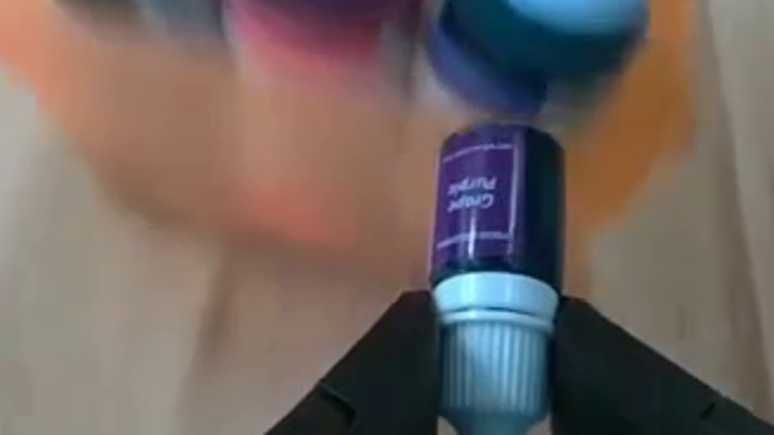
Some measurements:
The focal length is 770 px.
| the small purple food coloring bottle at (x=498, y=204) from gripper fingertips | 2.1 centimetres |
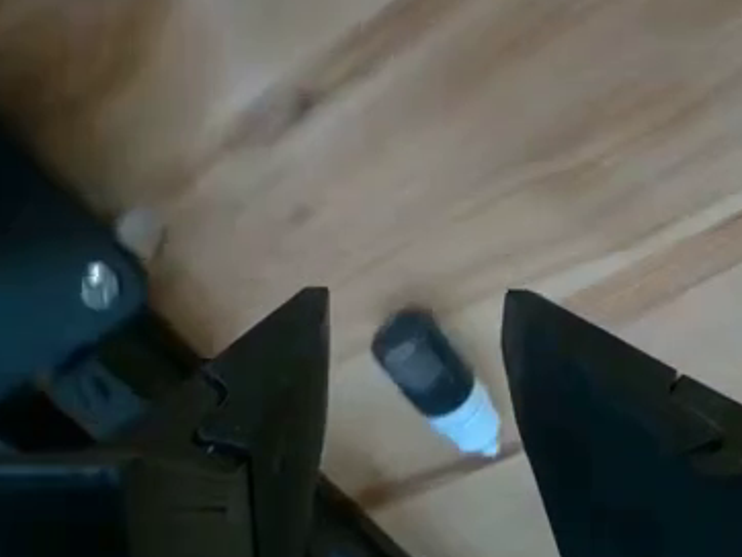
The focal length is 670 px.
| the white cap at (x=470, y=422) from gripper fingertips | 9.0 centimetres |
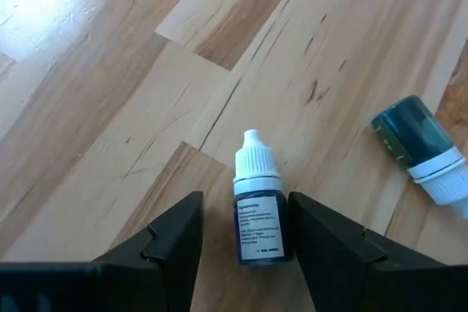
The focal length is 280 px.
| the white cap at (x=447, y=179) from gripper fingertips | 7.2 centimetres |
